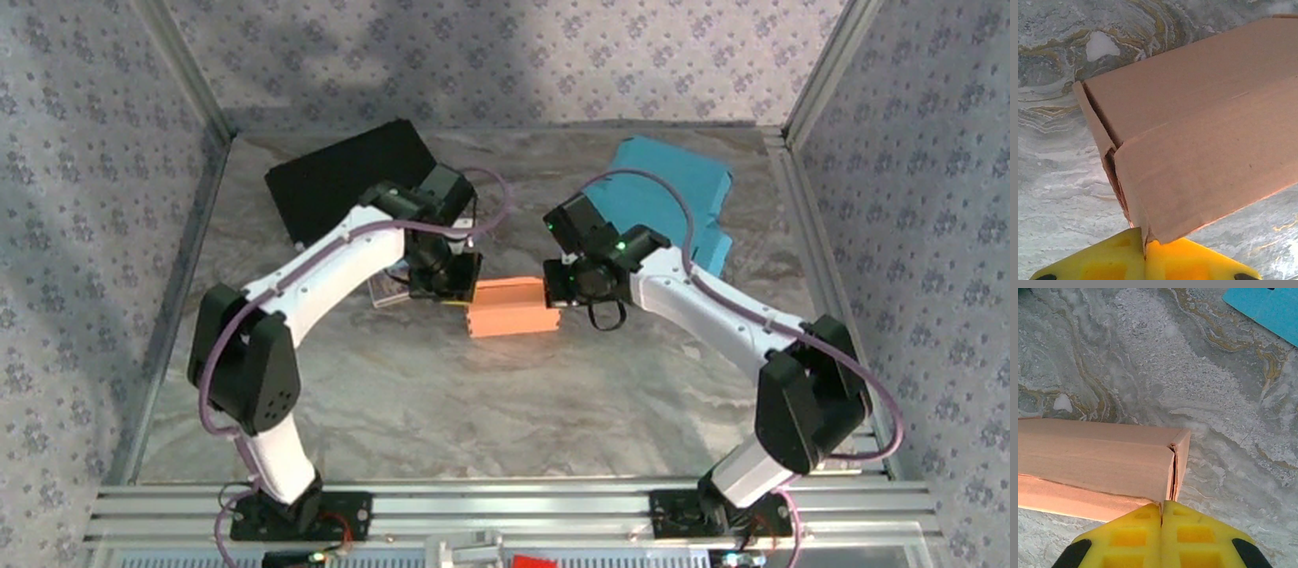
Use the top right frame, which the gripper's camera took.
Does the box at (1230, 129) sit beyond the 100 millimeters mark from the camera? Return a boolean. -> false
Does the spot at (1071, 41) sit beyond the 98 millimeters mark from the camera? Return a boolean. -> true
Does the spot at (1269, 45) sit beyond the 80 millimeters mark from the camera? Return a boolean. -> true
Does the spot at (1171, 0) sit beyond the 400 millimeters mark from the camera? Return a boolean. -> false
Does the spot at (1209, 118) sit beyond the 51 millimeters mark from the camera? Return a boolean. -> true
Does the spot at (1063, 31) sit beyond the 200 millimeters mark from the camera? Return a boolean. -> false
